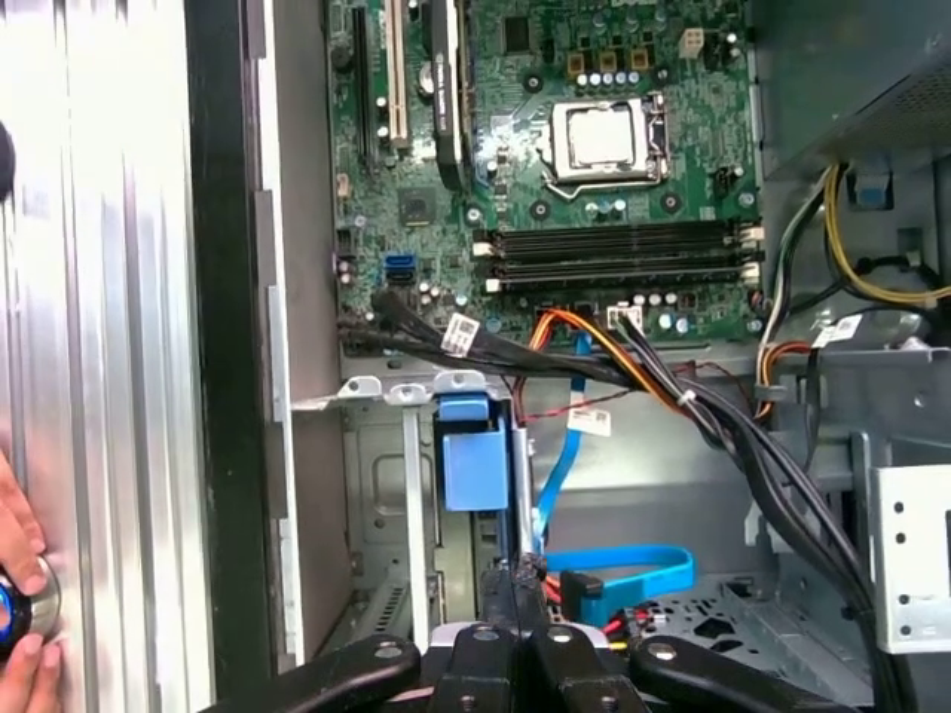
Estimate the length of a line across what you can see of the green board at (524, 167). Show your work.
Real span ≈ 24.1 cm
Edges: (337, 176), (754, 158)
Span in pixels = √((754 - 337)² + (176 - 158)²) = 417 px
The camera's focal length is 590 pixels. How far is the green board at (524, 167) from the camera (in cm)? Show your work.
Depth = focal length · real span / span in pixels = 590 · 24.1 / 417 = 34.1 cm
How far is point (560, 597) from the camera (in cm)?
17.7
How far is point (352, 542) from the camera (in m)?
0.352
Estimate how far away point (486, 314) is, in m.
0.338
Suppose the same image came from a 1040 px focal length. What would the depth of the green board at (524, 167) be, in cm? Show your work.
Depth = focal length · real span / span in pixels = 1040 · 24.1 / 417 = 60.1 cm
